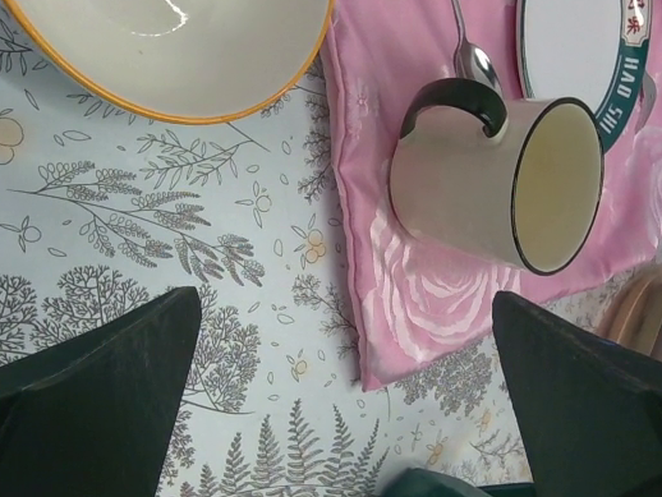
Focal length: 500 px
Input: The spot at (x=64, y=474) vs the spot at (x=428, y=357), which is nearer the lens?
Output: the spot at (x=64, y=474)
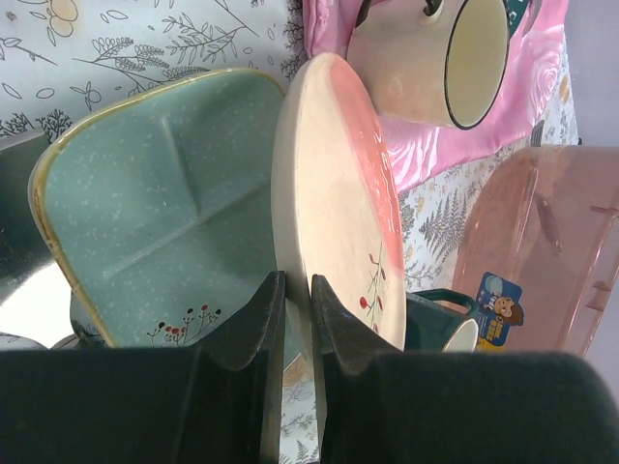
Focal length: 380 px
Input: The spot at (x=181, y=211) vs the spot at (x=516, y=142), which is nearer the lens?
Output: the spot at (x=181, y=211)
